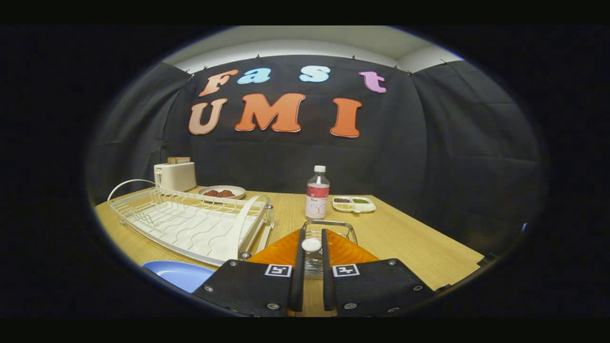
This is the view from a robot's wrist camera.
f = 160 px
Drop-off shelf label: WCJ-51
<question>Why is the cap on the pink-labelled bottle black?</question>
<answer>The bottle's cap is white, not black.</answer>
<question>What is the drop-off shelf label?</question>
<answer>WCJ-51</answer>
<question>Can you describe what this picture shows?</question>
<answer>A fisheye view over a black gripper shows a wooden table with a dish rack, a bottle, plates and a small tray, in front of a black curtain with colourful letters on it.</answer>
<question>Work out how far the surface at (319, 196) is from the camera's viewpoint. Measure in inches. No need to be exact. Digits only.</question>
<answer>16</answer>
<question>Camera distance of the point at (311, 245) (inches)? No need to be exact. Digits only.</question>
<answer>4</answer>
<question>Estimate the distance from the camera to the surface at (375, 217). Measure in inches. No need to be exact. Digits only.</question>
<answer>19</answer>
